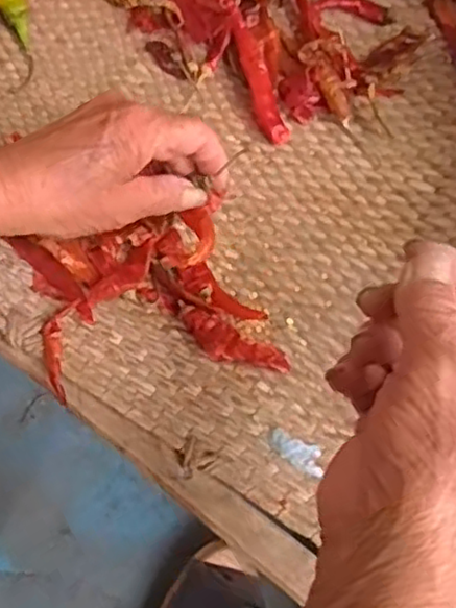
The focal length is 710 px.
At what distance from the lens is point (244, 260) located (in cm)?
44.8

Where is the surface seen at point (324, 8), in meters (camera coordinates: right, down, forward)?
(0.070, -0.223, 0.544)

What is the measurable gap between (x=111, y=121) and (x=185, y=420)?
16.1 cm

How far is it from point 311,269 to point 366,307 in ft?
0.539

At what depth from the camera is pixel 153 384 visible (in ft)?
1.274

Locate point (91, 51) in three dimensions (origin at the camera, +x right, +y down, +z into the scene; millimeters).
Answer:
(-99, -182, 496)

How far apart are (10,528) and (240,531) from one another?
17.04 inches

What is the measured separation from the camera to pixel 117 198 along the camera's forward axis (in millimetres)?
349

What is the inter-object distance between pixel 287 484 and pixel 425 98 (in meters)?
0.309

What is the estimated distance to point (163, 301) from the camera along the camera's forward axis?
0.419 m

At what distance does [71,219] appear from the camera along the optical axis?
1.120ft

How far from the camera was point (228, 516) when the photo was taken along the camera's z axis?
1.211 feet

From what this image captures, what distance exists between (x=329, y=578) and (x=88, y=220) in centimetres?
19.5

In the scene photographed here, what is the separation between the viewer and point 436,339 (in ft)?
0.827

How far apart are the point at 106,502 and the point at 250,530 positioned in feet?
1.346

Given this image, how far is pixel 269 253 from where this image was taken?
45.4 cm

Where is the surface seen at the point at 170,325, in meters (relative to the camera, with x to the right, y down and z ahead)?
(-0.035, 0.013, 0.414)

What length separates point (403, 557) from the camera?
229mm
